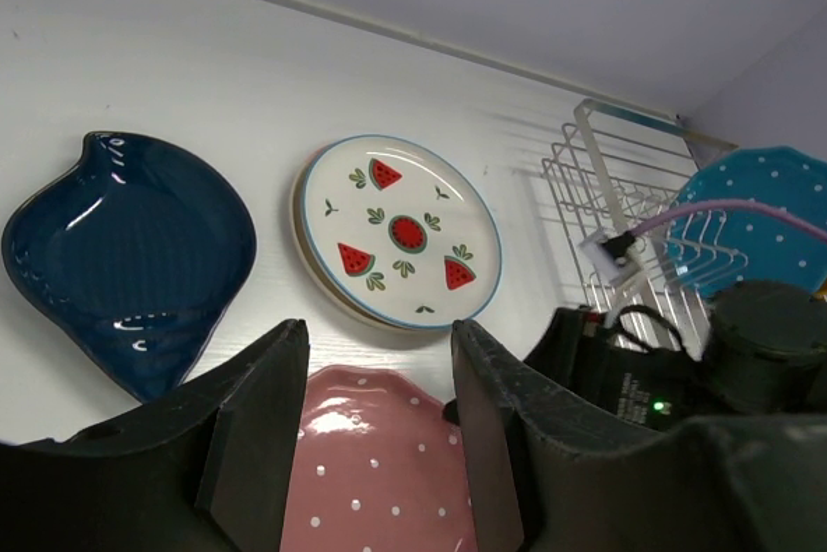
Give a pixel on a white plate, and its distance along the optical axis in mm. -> x=398, y=231, 506 mm
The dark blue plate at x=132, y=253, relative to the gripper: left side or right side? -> Left
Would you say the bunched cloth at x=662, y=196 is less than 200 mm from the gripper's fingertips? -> No bunched cloth visible
